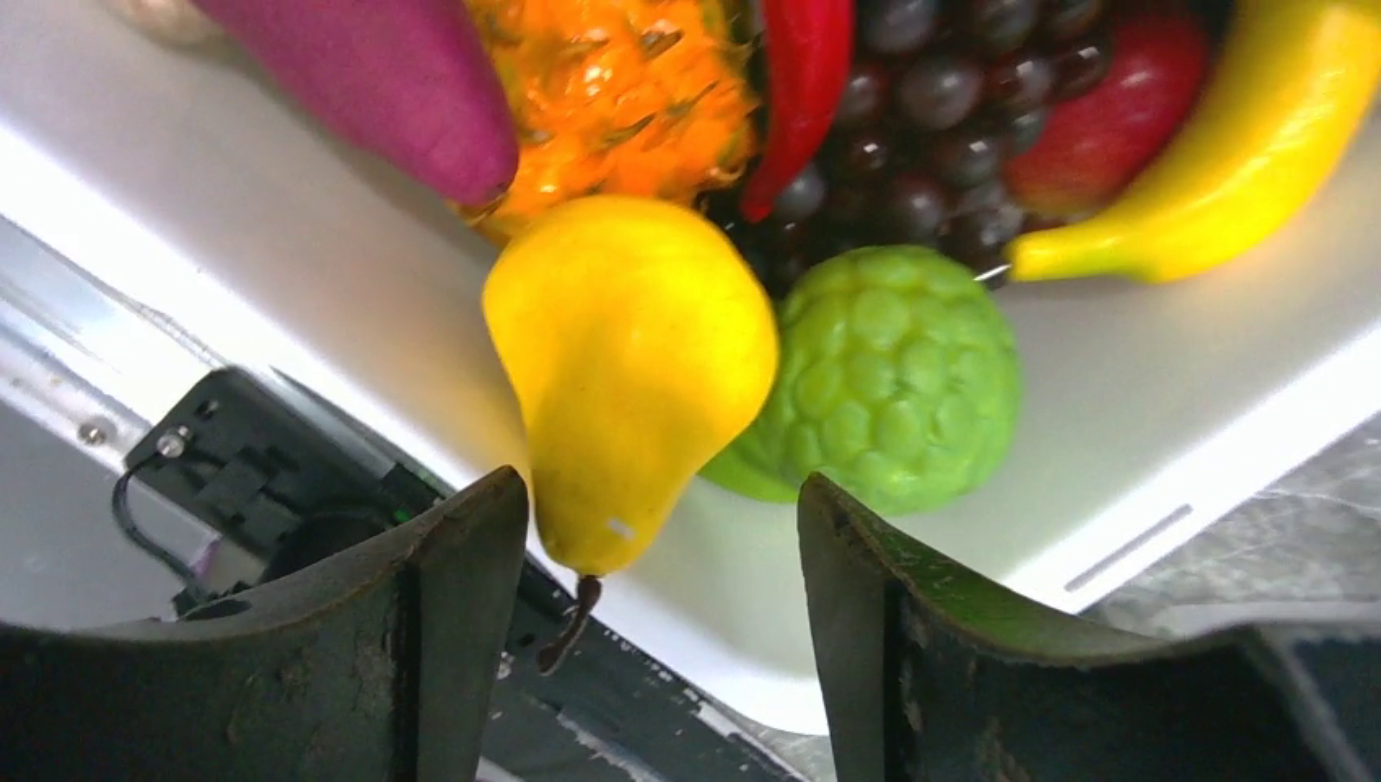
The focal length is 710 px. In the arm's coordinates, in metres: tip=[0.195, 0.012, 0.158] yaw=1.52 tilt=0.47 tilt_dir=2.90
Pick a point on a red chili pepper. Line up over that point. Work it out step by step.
Red chili pepper: pixel (813, 44)
Spot straight below the gripper: (660, 477)
Error right in the image ≈ 0.038 m
Error up in the image ≈ 0.084 m
Image right, in the arm's axes = (cos(yaw), sin(yaw)) = (cos(1.52), sin(1.52)) = (0.051, 0.999)
Image up, in the arm's axes = (-sin(yaw), cos(yaw)) = (-0.999, 0.051)
Move = error right × image right + error up × image up = 0.038 × (0.051, 0.999) + 0.084 × (-0.999, 0.051) = (-0.082, 0.042) m
Target = tip + move = (0.195, 0.012) + (-0.082, 0.042) = (0.113, 0.054) m
Length of the move = √((-0.082)² + 0.042²) = 0.092 m
Lined up before the move (within 0.02 m)? 0.092 ≥ 0.02, so no
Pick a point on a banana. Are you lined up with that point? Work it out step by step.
Banana: pixel (1249, 158)
Spot straight below the gripper: (660, 477)
Error right in the image ≈ 0.158 m
Error up in the image ≈ 0.059 m
Image right, in the arm's axes = (cos(yaw), sin(yaw)) = (cos(1.52), sin(1.52)) = (0.051, 0.999)
Image up, in the arm's axes = (-sin(yaw), cos(yaw)) = (-0.999, 0.051)
Move = error right × image right + error up × image up = 0.158 × (0.051, 0.999) + 0.059 × (-0.999, 0.051) = (-0.051, 0.161) m
Target = tip + move = (0.195, 0.012) + (-0.051, 0.161) = (0.144, 0.173) m
Length of the move = √((-0.051)² + 0.161²) = 0.169 m
Lined up (within 0.02 m)? 0.169 ≥ 0.02, so no
